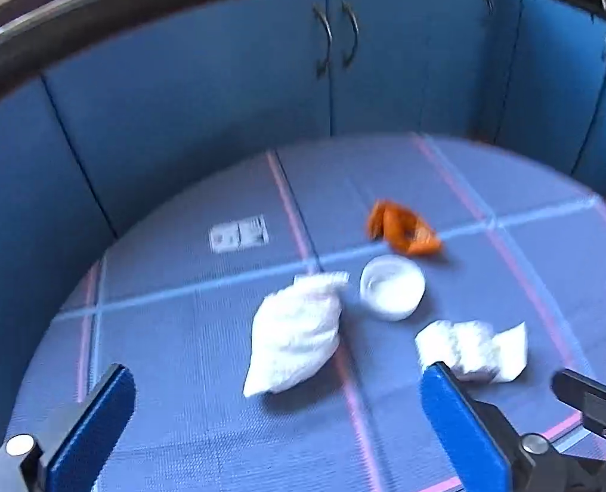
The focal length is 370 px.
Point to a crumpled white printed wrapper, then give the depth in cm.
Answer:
(475, 350), 18.1 cm

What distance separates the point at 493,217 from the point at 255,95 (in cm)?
29.6

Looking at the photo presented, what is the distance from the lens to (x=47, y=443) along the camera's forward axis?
0.060m

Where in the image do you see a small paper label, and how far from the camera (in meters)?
(238, 235), 0.270 meters

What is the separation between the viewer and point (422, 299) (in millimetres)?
226

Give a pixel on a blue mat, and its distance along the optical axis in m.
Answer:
[218, 454], 0.164 m

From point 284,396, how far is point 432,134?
0.929 m

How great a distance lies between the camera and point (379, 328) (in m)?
0.213

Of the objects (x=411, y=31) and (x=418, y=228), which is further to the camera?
(x=411, y=31)

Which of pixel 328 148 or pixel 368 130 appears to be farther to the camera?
pixel 368 130

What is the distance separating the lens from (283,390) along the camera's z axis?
178 millimetres

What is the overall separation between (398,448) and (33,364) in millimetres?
238

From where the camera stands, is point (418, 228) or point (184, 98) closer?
point (418, 228)

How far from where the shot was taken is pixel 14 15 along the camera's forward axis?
44.4 centimetres

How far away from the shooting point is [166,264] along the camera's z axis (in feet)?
0.830

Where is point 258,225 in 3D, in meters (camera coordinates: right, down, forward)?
(-0.033, -0.016, 0.277)

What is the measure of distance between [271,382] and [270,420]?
2.3 centimetres

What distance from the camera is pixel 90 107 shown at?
0.265 metres

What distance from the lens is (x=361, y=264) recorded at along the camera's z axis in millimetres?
247

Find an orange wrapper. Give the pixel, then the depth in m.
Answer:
(404, 228), 0.251 m

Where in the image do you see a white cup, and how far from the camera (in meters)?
(391, 285), 0.229 meters

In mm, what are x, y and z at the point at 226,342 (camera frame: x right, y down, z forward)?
(-45, 57, 209)

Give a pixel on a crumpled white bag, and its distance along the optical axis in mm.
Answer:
[296, 333], 185 mm
